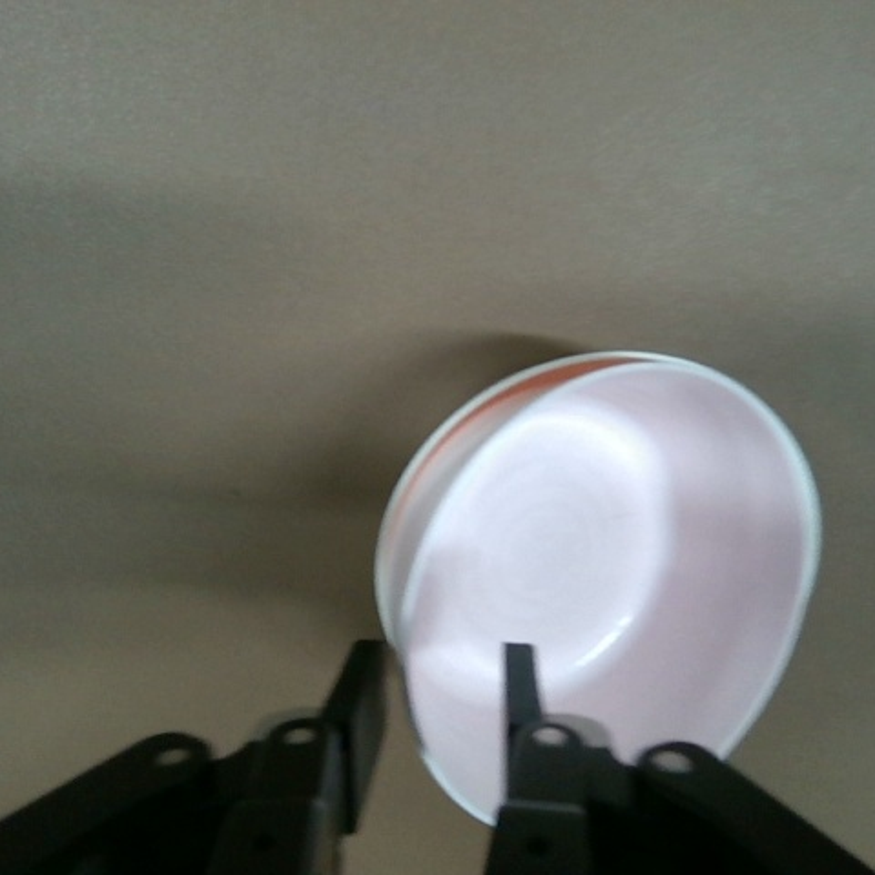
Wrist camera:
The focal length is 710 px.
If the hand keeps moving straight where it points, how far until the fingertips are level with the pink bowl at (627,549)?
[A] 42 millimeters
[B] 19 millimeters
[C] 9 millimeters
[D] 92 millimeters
[A] 42 millimeters
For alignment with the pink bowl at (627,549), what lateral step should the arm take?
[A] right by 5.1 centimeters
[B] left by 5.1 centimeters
[A] right by 5.1 centimeters
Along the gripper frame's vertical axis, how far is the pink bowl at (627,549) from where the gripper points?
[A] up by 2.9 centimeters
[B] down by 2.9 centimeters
[A] up by 2.9 centimeters
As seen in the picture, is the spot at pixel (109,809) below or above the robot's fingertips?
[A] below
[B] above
[A] below
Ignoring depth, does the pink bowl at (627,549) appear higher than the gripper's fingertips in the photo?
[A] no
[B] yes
[B] yes
